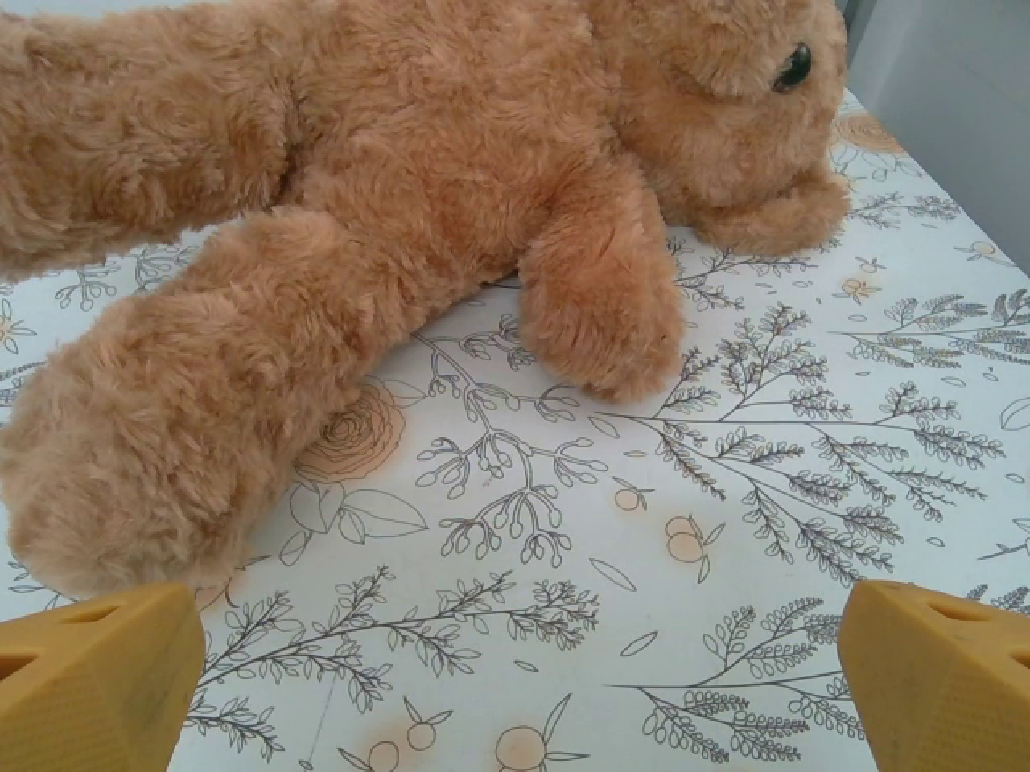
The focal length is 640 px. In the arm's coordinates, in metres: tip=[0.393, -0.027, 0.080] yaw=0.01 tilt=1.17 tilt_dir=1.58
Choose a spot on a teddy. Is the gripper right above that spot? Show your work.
Teddy: at (398, 153)
Spot straight below the gripper: (524, 726)
Offset right in the image ≈ -0.034 m
Offset up in the image ≈ 0.135 m
Image right, in the arm's axes = (cos(yaw), sin(yaw)) = (cos(0.01), sin(0.01)) = (1.000, 0.010)
Image up, in the arm's axes = (-sin(yaw), cos(yaw)) = (-0.010, 1.000)
Move = offset right * image right + offset up * image up = -0.034 * (1.000, 0.010) + 0.135 * (-0.010, 1.000) = (-0.035, 0.135) m
Target = tip + move = (0.393, -0.027) + (-0.035, 0.135) = (0.358, 0.108) m
Distance to move = sqrt((-0.035)^2 + 0.135^2) = 0.139 m
Lined up (within 0.02 m)? 0.139 >= 0.02, so no
